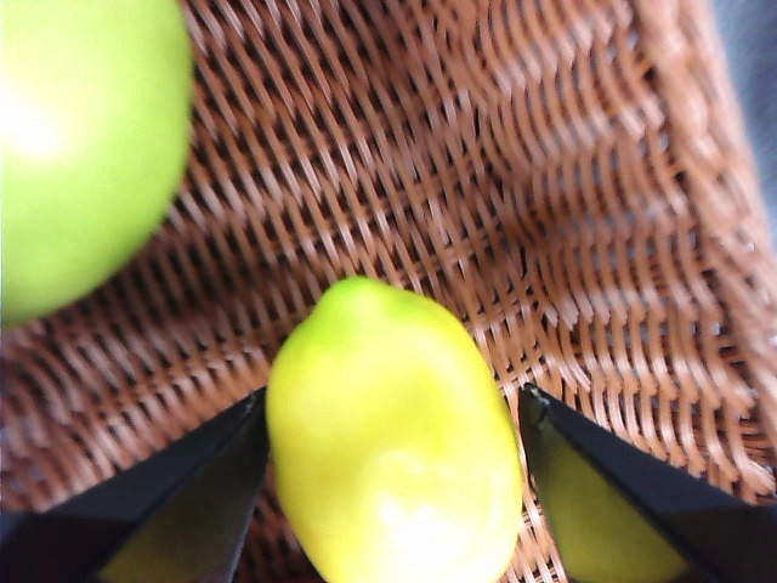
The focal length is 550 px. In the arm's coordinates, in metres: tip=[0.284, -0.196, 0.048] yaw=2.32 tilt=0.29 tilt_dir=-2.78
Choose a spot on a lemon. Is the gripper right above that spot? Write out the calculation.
Lemon: pixel (389, 439)
Spot straight below the gripper: (397, 403)
Error right in the picture ≈ -0.005 m
Error up in the picture ≈ 0.001 m
Picture right, in the arm's axes = (cos(yaw), sin(yaw)) = (cos(2.32), sin(2.32)) = (-0.681, 0.732)
Picture up, in the arm's axes = (-sin(yaw), cos(yaw)) = (-0.732, -0.681)
Move = error right · picture right + error up · picture up = -0.005 · (-0.681, 0.732) + 0.001 · (-0.732, -0.681) = (0.003, -0.004) m
Target = tip + move = (0.284, -0.196) + (0.003, -0.004) = (0.287, -0.200) m
Length of the move = √(0.003² + (-0.004)²) = 0.005 m
Lined up (within 0.02 m)? 0.005 < 0.02, so yes
